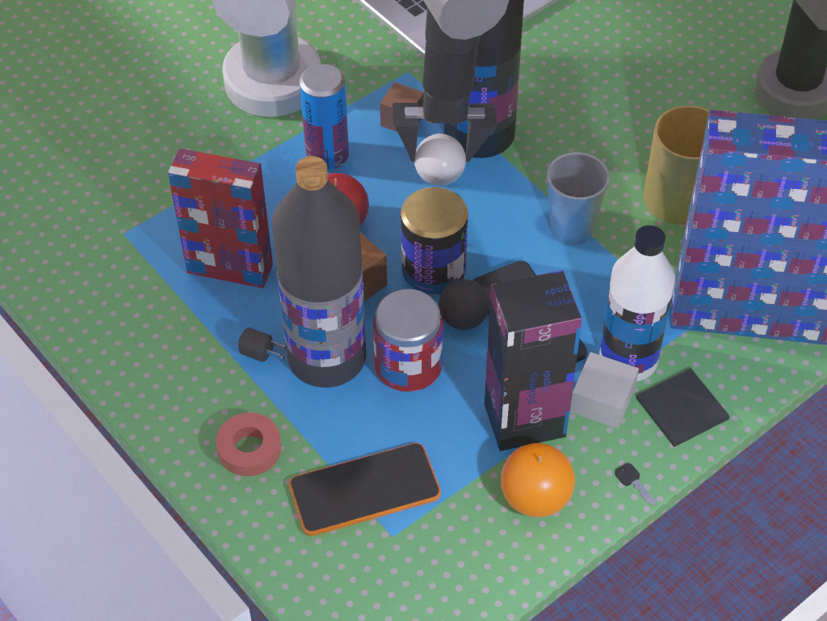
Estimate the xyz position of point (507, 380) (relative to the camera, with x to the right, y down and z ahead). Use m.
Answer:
(0.094, 0.070, 1.598)

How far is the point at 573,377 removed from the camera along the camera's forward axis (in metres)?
1.623

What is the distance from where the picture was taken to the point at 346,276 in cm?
161.6

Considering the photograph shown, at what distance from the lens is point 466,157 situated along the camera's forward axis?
183.4 centimetres

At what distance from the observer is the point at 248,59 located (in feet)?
6.448

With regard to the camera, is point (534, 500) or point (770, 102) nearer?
point (534, 500)

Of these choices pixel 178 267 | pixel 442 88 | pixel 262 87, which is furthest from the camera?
pixel 262 87

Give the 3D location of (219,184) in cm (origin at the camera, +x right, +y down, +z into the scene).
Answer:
(-20.7, -13.4, 170.5)

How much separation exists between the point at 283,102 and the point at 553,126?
0.336 meters

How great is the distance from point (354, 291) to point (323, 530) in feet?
0.811

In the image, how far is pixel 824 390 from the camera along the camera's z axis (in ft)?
8.502

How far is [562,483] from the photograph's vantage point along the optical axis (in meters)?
1.614

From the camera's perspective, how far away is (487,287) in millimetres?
1827

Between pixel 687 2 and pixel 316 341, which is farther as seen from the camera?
pixel 687 2

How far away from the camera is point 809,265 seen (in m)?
1.681

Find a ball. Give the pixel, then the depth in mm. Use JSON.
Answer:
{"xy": [463, 304], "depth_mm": 1759}

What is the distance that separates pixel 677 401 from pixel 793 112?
45.8cm

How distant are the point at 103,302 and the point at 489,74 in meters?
0.514

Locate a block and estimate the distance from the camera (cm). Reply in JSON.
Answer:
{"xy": [604, 390], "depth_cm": 170.5}
